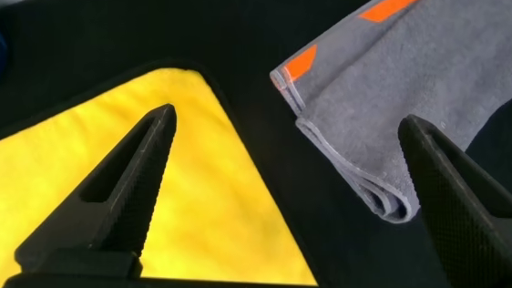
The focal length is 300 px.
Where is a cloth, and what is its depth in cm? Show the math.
Position in the image: (453, 51)
Endpoints: (369, 4), (479, 128)
Apparent size = √((479 - 369)² + (128 - 4)²) = 166 px
True size ≈ 18.9 cm
Distance from the camera = focal length · true size / apparent size = 300 · 18.9 / 166 = 34.2 cm
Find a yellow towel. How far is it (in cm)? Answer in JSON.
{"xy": [220, 240], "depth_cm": 25.3}
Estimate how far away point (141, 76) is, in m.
0.27
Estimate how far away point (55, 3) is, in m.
0.27
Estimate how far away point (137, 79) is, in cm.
26.4
